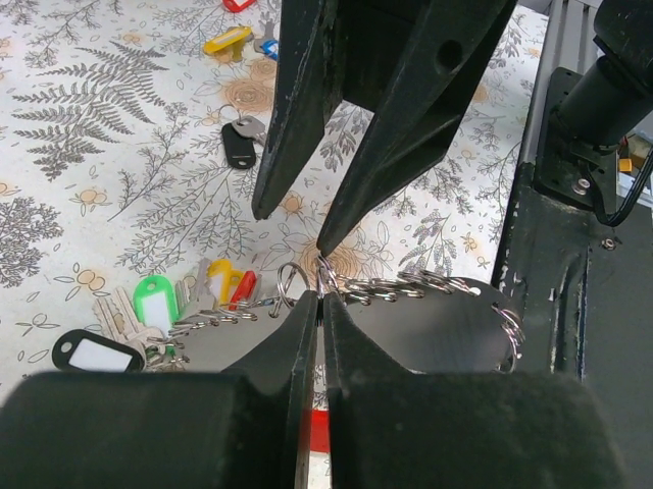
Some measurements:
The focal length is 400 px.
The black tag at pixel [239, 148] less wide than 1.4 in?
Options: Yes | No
Yes
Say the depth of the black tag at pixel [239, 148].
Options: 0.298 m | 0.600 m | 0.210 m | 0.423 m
0.298 m
